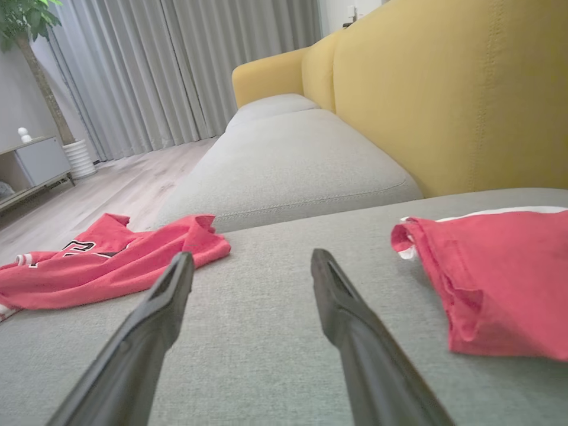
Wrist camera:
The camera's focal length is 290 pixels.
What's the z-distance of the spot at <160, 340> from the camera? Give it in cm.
7.2 centimetres
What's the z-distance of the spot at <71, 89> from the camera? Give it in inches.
126.9 inches
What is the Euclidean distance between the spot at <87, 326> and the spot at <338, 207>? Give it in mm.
429 millimetres
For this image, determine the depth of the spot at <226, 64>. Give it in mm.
3274 millimetres
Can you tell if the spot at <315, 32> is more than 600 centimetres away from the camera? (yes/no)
no
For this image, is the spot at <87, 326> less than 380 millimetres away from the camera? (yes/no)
yes
